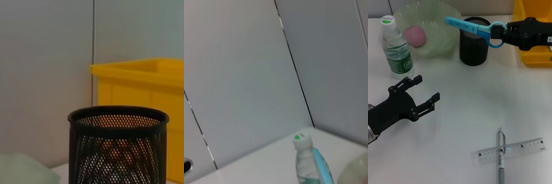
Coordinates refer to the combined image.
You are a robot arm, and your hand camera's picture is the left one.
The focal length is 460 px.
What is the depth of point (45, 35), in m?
0.53
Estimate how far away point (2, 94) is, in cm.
48.9
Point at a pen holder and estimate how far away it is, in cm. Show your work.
Pixel: (117, 163)
Edge pixels: (69, 164), (166, 164)
Apparent size = 166 - 69 = 97 px
True size ≈ 7.5 cm
Depth = focal length · true size / apparent size = 460 · 7.5 / 97 = 35.6 cm
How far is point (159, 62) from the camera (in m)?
0.66
